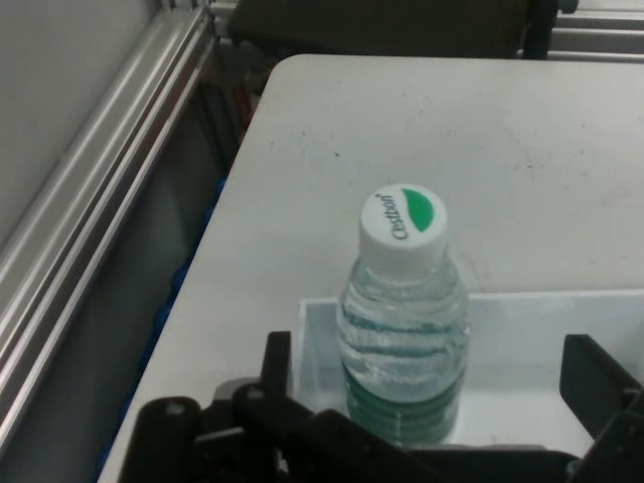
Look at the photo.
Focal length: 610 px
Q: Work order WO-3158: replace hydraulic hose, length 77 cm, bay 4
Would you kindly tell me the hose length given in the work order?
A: 77 cm
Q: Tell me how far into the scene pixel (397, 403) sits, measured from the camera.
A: About 0.276 meters.
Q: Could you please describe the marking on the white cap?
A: A green leaf-like shape and "Cestbon"
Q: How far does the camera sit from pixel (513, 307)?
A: About 0.327 meters.
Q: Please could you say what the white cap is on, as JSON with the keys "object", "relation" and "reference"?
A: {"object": "white cap", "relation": "on", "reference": "clear bottle"}
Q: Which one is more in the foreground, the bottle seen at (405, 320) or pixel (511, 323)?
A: The bottle seen at (405, 320).
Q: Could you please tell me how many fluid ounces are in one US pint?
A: There are 16 US fluid ounces in one US pint.
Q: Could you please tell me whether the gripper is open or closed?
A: The gripper is open.
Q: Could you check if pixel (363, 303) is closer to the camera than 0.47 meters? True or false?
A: True.
